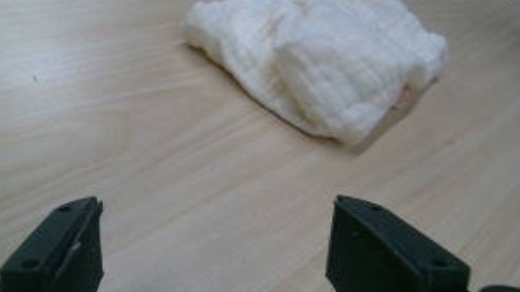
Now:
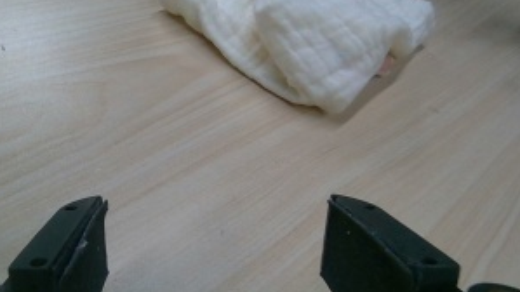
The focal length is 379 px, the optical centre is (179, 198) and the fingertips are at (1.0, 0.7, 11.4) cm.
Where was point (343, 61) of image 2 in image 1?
[360, 95]
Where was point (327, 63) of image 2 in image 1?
[344, 97]
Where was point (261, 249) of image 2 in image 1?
[279, 278]
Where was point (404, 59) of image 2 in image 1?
[419, 91]
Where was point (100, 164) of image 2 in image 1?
[124, 192]
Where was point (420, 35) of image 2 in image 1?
[434, 69]
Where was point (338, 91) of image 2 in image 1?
[355, 124]
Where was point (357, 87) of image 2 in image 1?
[373, 120]
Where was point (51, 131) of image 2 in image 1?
[79, 159]
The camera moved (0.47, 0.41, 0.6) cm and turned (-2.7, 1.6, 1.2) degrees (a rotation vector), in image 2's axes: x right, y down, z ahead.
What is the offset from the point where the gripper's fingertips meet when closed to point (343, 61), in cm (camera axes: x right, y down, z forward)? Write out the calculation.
Match in image 1: (360, 95)
Lens distortion: small
With the camera's turn undone = (360, 95) rotated by (2.7, -1.6, -1.2) degrees = (347, 73)
Disparity in y = 73 - 61 = 12 px
Pixels from centre = 73 - 198 = -125 px
Depth = (focal length × move down - pixels from centre × move ahead) / disparity = (379 × 0.41 - (-125) × 0.6) / 12 = (155.39 - (-75)) / 12 = 230.39 / 12 = 19.2 cm
Right of the camera = (x - centre x) × depth / focal length = (343 - 179) × 19.2 / 379 = 8.3 cm
Down from the camera = (y - centre y) × depth / focal length = (61 - 198) × 19.2 / 379 = -6.9 cm
From the fingertips = (right, down, depth) - fingertips = (8.3, -6.9, 19.2) - (1.0, 0.7, 11.4) = (7.3, -7.6, 7.8) cm
Between the fingers? no
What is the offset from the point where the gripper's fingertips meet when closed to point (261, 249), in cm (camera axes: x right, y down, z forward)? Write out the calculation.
Match in image 1: (279, 278)
Lens distortion: small
With the camera's turn undone = (279, 278) rotated by (2.7, -1.6, -1.2) degrees = (268, 257)
Disparity in y = 257 - 249 = 8 px, too small to triangulate
Depth ≈ 14.8 cm
Right of the camera = (x - centre x) × depth / focal length = (261 - 179) × 14.8 / 379 = 3.2 cm
Down from the camera = (y - centre y) × depth / focal length = (249 - 198) × 14.8 / 379 = 2.0 cm
From the fingertips = (right, down, depth) - fingertips = (3.2, 2.0, 14.8) - (1.0, 0.7, 11.4) = (2.2, 1.3, 3.4) cm
Between the fingers? no
